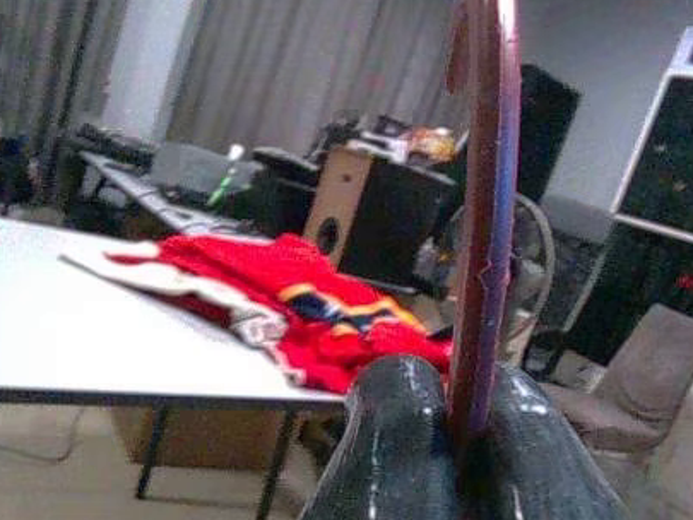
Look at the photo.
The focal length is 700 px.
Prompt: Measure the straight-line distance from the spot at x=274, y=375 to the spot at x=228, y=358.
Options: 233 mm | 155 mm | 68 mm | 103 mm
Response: 68 mm

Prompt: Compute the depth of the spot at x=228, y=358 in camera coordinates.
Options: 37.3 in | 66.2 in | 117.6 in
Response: 37.3 in

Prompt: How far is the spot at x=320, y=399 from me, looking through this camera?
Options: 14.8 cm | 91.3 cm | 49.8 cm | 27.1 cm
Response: 91.3 cm

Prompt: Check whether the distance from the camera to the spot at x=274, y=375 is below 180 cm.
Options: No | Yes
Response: Yes

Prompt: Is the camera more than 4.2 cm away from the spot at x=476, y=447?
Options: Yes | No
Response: Yes

